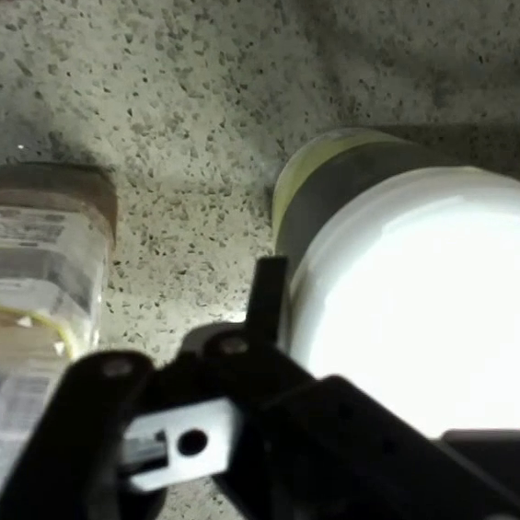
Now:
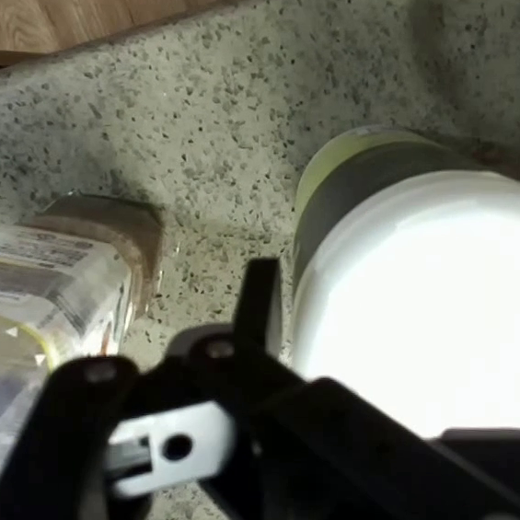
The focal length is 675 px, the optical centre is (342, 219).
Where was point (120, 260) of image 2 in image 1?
[94, 229]
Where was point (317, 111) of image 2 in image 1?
[268, 52]
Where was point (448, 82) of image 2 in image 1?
[400, 12]
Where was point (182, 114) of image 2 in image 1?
[123, 65]
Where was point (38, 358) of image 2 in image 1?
[57, 347]
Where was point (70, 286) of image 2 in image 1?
[64, 264]
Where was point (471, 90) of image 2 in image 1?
[423, 19]
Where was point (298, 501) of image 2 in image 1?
on the gripper
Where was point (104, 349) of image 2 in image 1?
[100, 326]
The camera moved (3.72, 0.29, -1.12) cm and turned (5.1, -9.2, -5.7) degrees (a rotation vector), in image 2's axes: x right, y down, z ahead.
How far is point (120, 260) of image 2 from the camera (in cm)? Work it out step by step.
Same point in image 1: (94, 229)
Lens distortion: small
Corrected for the turn = (94, 229) rotated by (-5.1, 9.2, 5.7) degrees = (208, 269)
Parallax in x = 208 - 120 = 88 px
Pixels from centre = 208 - 342 = -134 px
Depth = (focal length * move right - pixels from centre * move ahead) / parallax = (675 * 3.72 - (-134) * (-1.12)) / 88 = (2511 - 150.08) / 88 = 2360.92 / 88 = 26.8 cm
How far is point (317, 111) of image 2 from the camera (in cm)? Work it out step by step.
Same point in image 1: (268, 52)
Lens distortion: small
Corrected for the turn = (268, 52) rotated by (-5.1, 9.2, 5.7) degrees = (391, 114)
Parallax in x = 391 - 317 = 74 px
Pixels from centre = 391 - 342 = 49 px
Depth = (focal length * move right - pixels from centre * move ahead) / parallax = (675 * 3.72 - 49 * (-1.12)) / 74 = (2511 - (-54.88)) / 74 = 2565.88 / 74 = 34.7 cm
